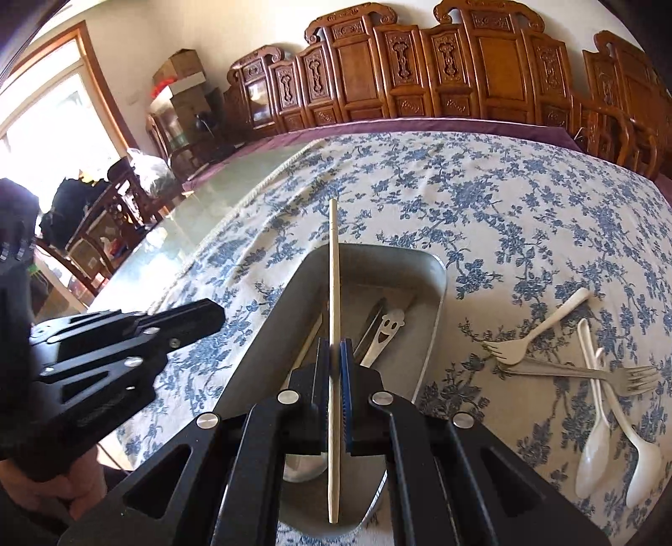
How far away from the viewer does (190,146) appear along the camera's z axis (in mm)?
1362

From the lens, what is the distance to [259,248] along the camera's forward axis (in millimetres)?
359

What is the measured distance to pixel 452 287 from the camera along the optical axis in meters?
0.226

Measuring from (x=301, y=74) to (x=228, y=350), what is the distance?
1521mm

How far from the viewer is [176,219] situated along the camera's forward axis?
0.610m

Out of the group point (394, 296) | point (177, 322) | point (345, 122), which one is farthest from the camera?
point (345, 122)

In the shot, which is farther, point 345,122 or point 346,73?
point 345,122

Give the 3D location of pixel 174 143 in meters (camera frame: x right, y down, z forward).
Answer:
(-1.143, -0.999, 1.383)

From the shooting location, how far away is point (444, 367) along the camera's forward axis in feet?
0.595

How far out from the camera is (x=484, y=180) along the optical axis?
32.6 centimetres

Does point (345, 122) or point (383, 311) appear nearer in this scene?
point (383, 311)

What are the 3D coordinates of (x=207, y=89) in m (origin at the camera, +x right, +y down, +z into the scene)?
(-0.976, -1.490, 1.384)

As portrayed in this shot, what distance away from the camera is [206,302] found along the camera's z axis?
0.140m

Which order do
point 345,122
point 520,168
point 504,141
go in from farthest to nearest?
point 345,122 → point 504,141 → point 520,168

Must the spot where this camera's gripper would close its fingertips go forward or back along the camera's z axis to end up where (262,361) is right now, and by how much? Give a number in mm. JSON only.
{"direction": "forward", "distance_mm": 60}

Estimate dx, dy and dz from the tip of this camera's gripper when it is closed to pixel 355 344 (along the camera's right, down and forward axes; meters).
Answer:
(0.016, 0.015, 0.087)

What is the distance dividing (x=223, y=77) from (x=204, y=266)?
1.848 metres

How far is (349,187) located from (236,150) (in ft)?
4.807

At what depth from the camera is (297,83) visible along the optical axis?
1.154 meters

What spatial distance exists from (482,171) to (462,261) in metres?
0.218

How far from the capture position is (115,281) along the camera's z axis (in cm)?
50.8

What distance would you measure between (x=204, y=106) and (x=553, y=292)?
2.148 metres

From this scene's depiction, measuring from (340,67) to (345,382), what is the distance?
1.464 m

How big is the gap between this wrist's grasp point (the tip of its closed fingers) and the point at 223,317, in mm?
71

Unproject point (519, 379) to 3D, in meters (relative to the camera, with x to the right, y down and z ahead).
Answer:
(0.142, 0.074, 0.151)

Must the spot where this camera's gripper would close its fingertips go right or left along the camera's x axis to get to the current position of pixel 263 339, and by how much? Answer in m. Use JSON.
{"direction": "left", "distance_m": 0.056}

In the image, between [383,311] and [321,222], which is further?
[321,222]
